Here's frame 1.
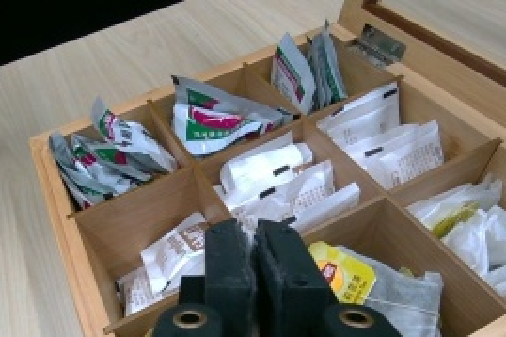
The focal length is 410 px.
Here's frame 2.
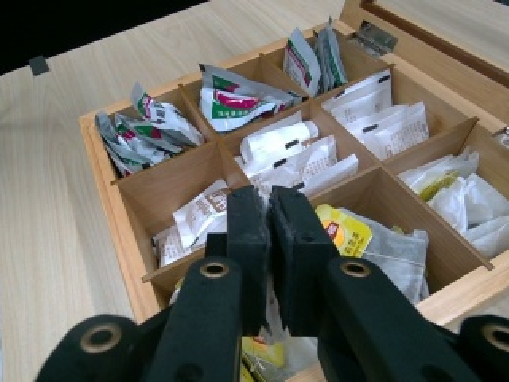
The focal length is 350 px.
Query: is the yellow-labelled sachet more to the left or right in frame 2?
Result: right
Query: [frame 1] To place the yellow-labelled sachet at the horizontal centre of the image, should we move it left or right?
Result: left
